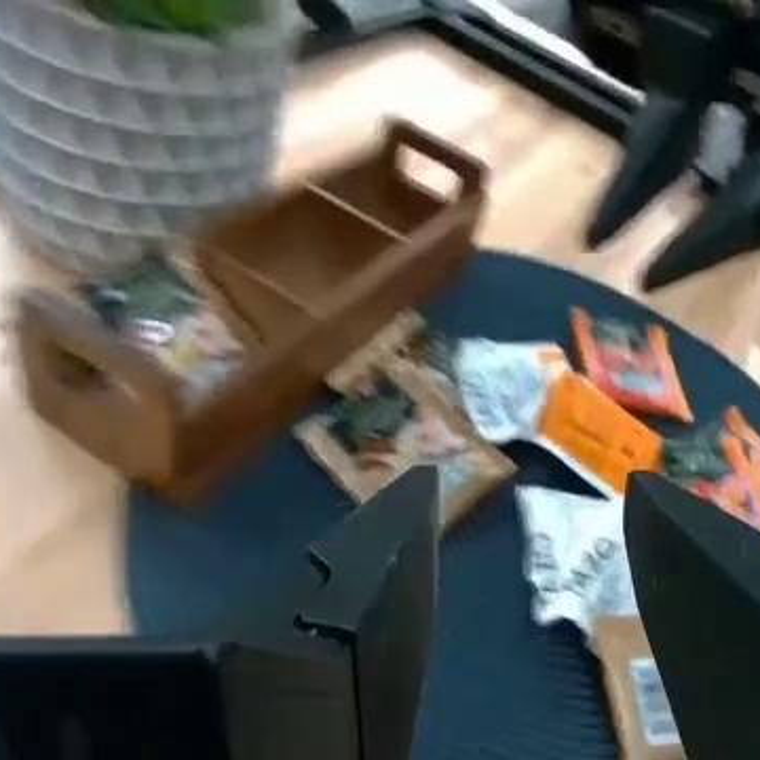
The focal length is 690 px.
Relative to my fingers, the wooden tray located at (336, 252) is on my left.
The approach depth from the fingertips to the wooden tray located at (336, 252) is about 26.3 centimetres.
